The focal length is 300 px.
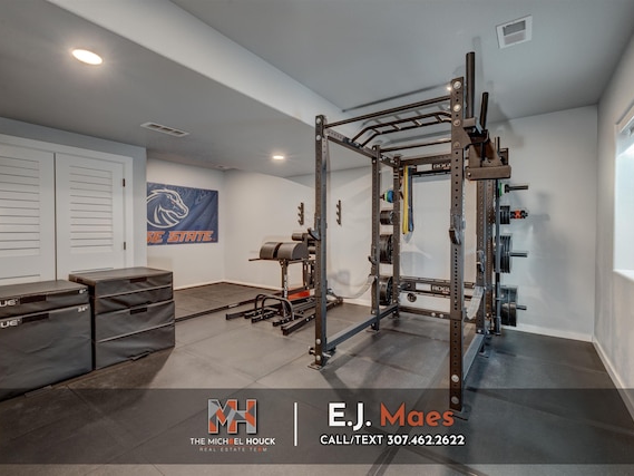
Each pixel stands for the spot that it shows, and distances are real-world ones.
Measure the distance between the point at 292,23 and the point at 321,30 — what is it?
8.7 inches

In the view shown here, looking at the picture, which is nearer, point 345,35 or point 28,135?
point 345,35

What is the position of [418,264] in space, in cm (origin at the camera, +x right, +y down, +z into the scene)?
(159, 41, 468)

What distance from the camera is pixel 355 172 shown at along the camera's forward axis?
5352 millimetres

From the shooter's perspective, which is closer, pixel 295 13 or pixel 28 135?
pixel 295 13

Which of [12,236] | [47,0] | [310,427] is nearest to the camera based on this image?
[47,0]

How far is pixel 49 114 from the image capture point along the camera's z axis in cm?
306

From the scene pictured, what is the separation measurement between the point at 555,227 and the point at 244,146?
411cm

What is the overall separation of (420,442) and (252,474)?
3.38ft

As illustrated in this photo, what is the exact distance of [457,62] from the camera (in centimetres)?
262

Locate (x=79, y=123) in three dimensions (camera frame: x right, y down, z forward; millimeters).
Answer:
(-2508, -1219, 3319)

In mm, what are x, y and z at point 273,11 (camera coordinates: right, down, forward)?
(-294, -1559, 2105)

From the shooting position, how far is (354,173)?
17.6 feet

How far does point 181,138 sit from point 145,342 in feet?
8.01

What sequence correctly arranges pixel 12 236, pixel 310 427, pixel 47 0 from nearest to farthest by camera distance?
pixel 47 0 → pixel 310 427 → pixel 12 236

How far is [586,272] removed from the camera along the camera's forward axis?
345 cm

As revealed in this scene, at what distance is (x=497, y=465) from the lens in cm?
167

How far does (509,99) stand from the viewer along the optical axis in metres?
3.34

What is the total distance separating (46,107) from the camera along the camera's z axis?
2902mm

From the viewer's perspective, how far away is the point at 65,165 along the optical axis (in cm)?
357

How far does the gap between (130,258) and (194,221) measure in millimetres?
2846

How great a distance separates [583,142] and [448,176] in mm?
1523

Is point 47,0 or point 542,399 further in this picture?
point 542,399
